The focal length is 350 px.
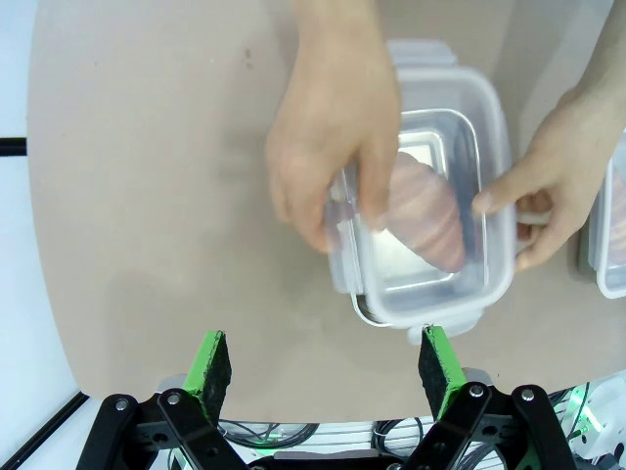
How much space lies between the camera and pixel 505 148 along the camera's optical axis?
0.247 metres

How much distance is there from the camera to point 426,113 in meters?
0.288

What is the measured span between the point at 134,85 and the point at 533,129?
1.427 feet

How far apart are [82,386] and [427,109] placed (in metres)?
0.577

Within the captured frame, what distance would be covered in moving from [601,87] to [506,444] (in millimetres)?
230

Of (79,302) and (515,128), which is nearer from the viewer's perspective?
(515,128)

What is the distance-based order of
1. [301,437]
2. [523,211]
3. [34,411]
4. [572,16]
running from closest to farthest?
[523,211], [572,16], [301,437], [34,411]

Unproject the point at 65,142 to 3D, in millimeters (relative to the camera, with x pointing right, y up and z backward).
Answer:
(-301, 119, -346)

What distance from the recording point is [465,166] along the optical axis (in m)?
0.299

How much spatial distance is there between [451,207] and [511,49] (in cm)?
19.6

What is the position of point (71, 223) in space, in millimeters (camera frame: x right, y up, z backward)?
(-298, 20, -368)

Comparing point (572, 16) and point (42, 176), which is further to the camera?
point (42, 176)

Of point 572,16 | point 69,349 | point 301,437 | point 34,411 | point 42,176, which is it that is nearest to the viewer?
point 572,16

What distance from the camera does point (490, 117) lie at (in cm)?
24.4

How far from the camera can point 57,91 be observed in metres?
0.333

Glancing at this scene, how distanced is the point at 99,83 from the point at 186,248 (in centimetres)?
22.2

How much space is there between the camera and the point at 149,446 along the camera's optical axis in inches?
3.51

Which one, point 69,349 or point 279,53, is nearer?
point 279,53

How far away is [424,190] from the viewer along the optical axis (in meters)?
0.290

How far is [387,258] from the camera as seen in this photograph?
1.137 feet

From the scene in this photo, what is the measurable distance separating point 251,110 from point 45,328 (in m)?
1.011

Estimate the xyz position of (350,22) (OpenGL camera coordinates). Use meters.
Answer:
(0.021, 0.123, -0.173)

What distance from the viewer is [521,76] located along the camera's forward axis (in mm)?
305
